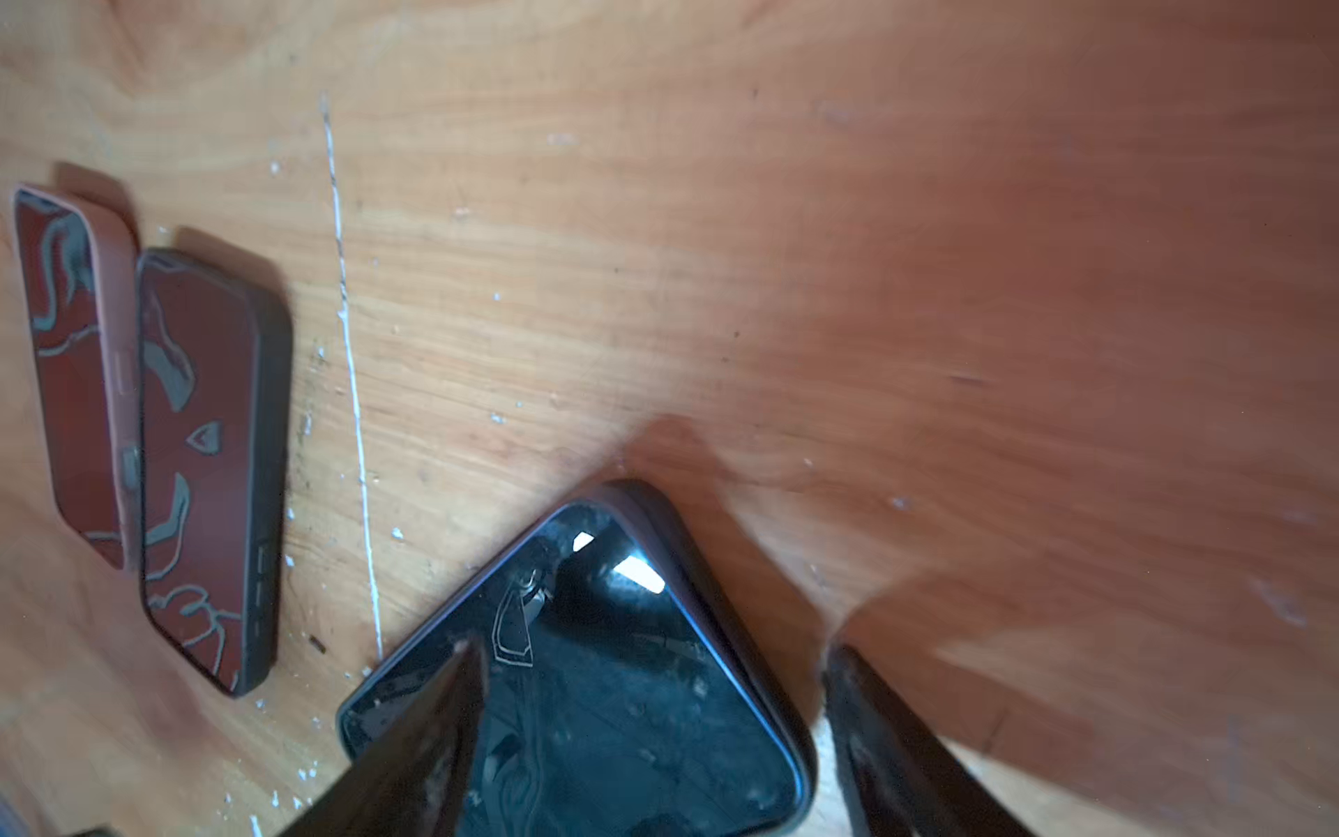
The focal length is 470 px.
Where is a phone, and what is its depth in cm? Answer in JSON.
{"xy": [216, 326], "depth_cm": 15.3}
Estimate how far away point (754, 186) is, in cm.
8.9
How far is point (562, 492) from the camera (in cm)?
11.8
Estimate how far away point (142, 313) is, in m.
0.170
